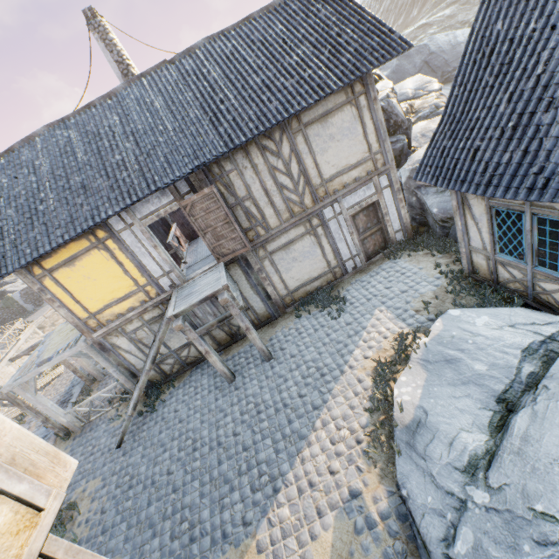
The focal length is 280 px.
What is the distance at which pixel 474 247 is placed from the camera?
7203mm

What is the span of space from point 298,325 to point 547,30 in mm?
8646

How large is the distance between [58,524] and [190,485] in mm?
4326

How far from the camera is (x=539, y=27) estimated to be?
4.91 metres

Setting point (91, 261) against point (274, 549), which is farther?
point (91, 261)

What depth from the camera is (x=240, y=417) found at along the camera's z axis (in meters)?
7.70

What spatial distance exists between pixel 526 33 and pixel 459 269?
520 cm

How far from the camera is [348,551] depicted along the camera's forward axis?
457cm

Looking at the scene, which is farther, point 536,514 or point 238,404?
point 238,404

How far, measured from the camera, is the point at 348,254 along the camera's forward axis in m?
10.3

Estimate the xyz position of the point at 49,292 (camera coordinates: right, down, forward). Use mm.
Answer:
(-6858, 377, 8328)

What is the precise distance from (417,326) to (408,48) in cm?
747

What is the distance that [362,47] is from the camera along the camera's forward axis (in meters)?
7.84

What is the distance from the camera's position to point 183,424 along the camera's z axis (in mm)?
8484

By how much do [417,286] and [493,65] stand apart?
5.43m

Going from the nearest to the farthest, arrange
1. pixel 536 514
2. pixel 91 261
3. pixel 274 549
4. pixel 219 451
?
pixel 536 514, pixel 274 549, pixel 219 451, pixel 91 261

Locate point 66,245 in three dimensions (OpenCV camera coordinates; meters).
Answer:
(-6.08, -0.96, 7.98)

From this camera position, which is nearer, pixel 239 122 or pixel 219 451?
pixel 219 451

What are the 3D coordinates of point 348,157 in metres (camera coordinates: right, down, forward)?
(2.19, -3.89, 8.92)

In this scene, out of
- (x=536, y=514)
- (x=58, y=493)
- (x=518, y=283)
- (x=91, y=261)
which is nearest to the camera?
(x=58, y=493)

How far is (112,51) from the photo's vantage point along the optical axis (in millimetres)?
11062

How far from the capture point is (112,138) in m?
8.40

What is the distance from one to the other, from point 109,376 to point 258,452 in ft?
32.2
